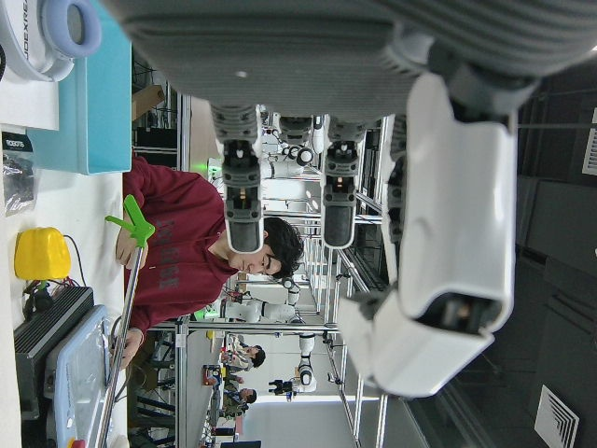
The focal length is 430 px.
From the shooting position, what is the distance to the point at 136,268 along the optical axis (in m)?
1.06

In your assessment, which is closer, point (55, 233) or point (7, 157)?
point (7, 157)

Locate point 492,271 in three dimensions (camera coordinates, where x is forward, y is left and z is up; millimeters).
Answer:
(82, -37, -9)

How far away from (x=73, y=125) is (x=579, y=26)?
776 millimetres

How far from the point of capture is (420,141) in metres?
0.09

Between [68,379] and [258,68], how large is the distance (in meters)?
0.77

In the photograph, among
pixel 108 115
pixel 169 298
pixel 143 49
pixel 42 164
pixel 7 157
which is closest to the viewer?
pixel 143 49

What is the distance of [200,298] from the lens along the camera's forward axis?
1.55 m

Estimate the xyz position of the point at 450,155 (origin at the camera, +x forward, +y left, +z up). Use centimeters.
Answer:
(8.1, -2.8, 1.3)

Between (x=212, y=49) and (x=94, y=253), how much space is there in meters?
1.08

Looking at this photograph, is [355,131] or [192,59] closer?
[192,59]

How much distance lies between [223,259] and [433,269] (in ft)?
4.90

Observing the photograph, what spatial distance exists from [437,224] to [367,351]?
0.137 feet

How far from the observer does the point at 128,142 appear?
0.93 m

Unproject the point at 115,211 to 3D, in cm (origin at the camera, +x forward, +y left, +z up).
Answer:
(117.5, 50.3, 2.9)

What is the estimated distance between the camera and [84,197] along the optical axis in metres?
0.97

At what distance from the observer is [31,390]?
0.66 metres

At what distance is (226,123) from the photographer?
16.1 centimetres

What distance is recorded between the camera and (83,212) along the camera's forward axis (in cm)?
97.5

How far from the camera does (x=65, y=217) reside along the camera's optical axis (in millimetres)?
886

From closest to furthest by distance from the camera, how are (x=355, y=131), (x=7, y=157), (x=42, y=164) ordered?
(x=355, y=131) → (x=7, y=157) → (x=42, y=164)

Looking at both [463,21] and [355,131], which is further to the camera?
[355,131]
